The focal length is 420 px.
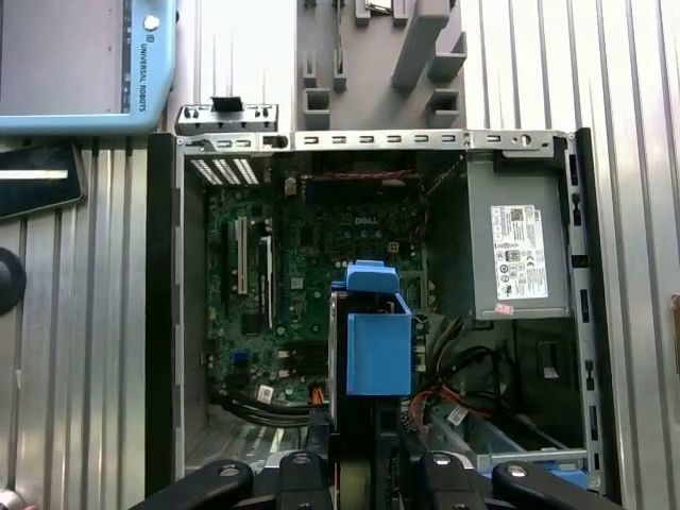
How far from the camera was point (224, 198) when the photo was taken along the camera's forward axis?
480mm

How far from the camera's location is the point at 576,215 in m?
0.341

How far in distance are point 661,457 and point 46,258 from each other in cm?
76.2

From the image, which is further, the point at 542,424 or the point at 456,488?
the point at 542,424

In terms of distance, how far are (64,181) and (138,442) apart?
0.310 m

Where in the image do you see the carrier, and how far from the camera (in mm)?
(377,345), 130 mm

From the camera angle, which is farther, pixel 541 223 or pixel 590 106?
pixel 590 106

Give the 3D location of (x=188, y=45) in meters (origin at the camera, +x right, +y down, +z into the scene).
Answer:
(-0.187, -0.265, 0.514)

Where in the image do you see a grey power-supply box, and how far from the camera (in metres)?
(519, 251), 0.346 metres

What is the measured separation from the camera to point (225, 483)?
98 millimetres

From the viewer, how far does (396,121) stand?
508mm

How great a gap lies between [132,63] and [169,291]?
1.015ft

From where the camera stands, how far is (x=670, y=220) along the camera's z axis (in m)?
0.519

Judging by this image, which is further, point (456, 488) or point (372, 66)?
point (372, 66)

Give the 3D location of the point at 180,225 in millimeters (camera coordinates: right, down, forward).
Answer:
(-125, -26, 326)

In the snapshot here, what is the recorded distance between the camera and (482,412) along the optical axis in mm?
432

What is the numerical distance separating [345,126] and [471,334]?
0.286 m

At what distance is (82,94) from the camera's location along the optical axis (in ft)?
1.556

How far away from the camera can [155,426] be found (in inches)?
12.06
